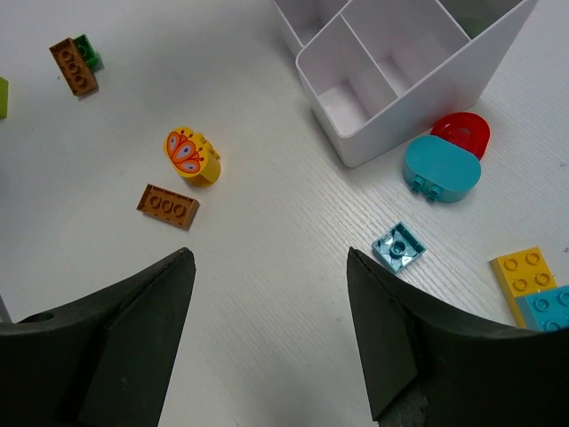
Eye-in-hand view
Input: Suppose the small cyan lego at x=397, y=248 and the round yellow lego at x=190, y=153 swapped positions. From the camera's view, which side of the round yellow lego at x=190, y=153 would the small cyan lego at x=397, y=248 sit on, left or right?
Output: left
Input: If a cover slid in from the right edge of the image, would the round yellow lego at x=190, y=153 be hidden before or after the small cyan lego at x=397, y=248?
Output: after
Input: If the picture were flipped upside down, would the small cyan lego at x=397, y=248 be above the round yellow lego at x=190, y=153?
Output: yes
